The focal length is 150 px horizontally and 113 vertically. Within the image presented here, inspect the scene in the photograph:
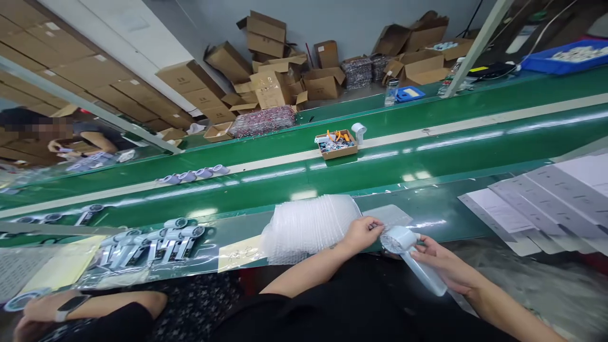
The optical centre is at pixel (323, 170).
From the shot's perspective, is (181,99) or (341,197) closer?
(341,197)

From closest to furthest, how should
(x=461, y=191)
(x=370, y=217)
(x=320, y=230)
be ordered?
1. (x=370, y=217)
2. (x=320, y=230)
3. (x=461, y=191)

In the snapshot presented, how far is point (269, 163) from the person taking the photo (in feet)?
2.905

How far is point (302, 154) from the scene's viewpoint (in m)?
0.921

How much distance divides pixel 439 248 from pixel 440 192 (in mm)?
384

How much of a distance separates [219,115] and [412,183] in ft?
11.342

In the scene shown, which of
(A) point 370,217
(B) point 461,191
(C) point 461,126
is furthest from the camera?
(C) point 461,126

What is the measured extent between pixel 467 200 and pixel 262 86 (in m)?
2.509

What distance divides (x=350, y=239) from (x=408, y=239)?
0.407 ft

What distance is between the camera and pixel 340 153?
0.775m

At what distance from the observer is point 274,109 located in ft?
3.759

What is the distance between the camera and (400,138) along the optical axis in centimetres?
83.3

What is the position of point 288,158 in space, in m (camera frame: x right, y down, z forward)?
(-0.214, -0.096, 0.904)

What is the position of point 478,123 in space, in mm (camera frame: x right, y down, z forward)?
(822, -336, 792)

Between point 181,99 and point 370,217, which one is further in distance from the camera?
point 181,99

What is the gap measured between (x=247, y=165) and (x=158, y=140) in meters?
0.807

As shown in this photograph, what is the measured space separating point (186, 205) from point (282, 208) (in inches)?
30.08

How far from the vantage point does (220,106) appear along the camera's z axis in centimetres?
258.9

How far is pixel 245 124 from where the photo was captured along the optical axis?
3.568 ft

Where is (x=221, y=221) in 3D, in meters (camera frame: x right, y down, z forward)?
(-0.486, 0.315, 0.703)

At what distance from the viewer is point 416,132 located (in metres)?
0.838

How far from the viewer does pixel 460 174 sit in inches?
26.24

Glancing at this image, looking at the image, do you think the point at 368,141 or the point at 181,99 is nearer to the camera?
the point at 368,141
